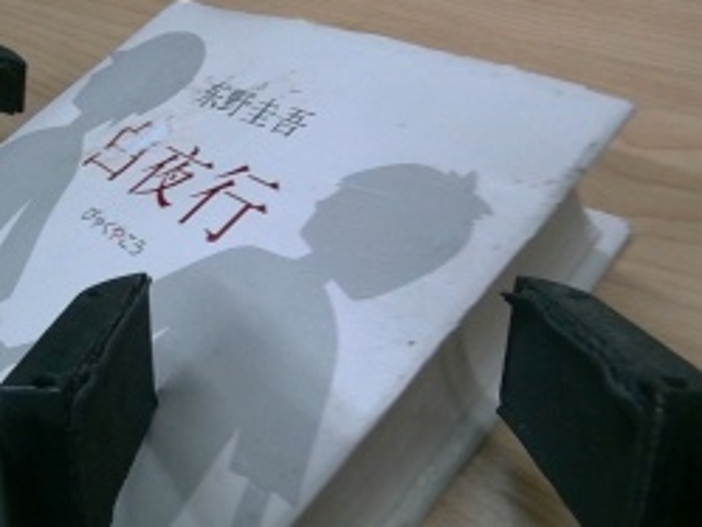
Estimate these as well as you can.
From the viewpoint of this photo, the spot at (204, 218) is 0.12 m away.
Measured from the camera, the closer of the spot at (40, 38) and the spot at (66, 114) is the spot at (66, 114).
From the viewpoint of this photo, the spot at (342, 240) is 0.11 m away.
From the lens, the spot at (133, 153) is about 0.15 m away.
